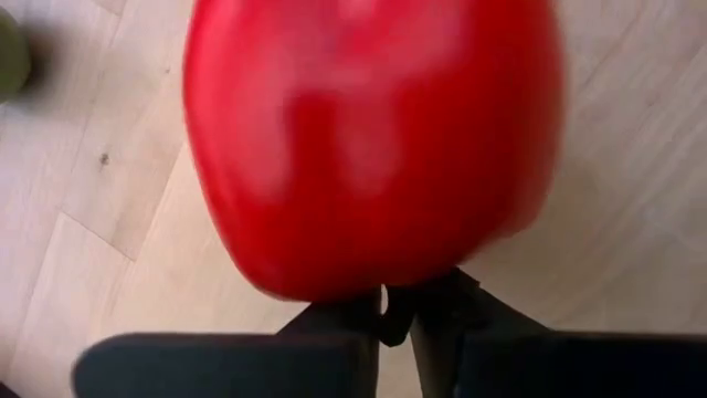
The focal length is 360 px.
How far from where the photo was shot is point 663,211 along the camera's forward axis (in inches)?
4.36

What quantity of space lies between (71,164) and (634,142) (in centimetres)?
22.2

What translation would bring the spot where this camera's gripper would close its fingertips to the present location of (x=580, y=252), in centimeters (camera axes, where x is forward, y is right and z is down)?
(0.9, 6.4, -0.3)

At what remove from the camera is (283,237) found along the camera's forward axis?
0.065 m

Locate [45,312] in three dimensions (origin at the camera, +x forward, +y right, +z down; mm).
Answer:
(179, -157, 55)

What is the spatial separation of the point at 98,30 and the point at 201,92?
0.399 feet

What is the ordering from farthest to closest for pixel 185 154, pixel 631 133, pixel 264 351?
pixel 185 154 → pixel 631 133 → pixel 264 351

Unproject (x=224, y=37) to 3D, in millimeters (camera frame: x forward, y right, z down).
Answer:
(65, -24, -30)

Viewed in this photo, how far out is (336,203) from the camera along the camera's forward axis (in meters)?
0.061

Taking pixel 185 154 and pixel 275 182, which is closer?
pixel 275 182

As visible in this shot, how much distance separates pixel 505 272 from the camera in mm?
125

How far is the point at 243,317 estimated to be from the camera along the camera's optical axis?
152 millimetres

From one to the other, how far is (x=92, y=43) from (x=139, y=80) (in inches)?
1.08

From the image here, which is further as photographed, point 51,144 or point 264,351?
point 51,144

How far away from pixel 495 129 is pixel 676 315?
0.353 ft

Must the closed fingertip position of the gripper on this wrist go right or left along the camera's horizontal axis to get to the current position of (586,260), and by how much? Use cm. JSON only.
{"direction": "right", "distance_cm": 6.6}

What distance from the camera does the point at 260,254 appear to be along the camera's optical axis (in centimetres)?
6.8

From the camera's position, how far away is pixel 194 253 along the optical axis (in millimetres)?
153

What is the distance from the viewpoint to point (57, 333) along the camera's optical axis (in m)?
0.179

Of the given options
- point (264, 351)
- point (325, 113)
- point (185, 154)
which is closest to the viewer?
point (264, 351)

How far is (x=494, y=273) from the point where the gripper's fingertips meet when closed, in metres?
0.042

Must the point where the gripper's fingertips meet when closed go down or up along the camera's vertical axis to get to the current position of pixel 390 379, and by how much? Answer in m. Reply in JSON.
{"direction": "down", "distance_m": 0.051}

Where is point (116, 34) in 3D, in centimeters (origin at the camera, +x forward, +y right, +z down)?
(14.6, -9.9, -6.9)

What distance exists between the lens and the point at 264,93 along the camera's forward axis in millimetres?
61

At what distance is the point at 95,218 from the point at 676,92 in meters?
0.226

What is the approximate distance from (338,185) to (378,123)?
0.012 m

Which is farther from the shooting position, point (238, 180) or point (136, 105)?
point (136, 105)
